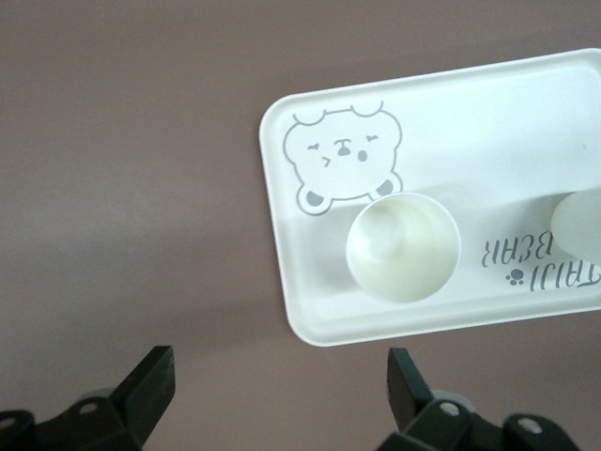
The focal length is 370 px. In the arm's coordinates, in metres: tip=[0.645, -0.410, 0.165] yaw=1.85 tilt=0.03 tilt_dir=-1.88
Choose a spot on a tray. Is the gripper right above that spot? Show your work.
Tray: at (495, 140)
Where the gripper would land: (296, 284)
Offset right in the picture ≈ 0.176 m
Offset up in the picture ≈ 0.124 m
Picture right, in the arm's axes = (cos(yaw), sin(yaw)) = (cos(1.85), sin(1.85)) = (-0.276, 0.961)
Picture up, in the arm's axes = (-sin(yaw), cos(yaw)) = (-0.961, -0.276)
Move = offset right · picture right + offset up · picture up = 0.176 · (-0.276, 0.961) + 0.124 · (-0.961, -0.276) = (-0.168, 0.135) m
New position = tip + move = (0.645, -0.410) + (-0.168, 0.135) = (0.477, -0.275) m
Distance to move = √((-0.168)² + 0.135²) = 0.216 m
Lined up (within 0.02 m)? 0.216 ≥ 0.02, so no
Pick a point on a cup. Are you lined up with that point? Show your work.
Cup: at (577, 215)
Where the gripper would land: (296, 284)
Offset right in the picture ≈ 0.229 m
Offset up in the picture ≈ 0.059 m
Picture right, in the arm's axes = (cos(yaw), sin(yaw)) = (cos(1.85), sin(1.85)) = (-0.276, 0.961)
Picture up, in the arm's axes = (-sin(yaw), cos(yaw)) = (-0.961, -0.276)
Move = offset right · picture right + offset up · picture up = 0.229 · (-0.276, 0.961) + 0.059 · (-0.961, -0.276) = (-0.120, 0.204) m
New position = tip + move = (0.645, -0.410) + (-0.120, 0.204) = (0.525, -0.206) m
Distance to move = √((-0.120)² + 0.204²) = 0.237 m
Lined up (within 0.02 m)? 0.237 ≥ 0.02, so no
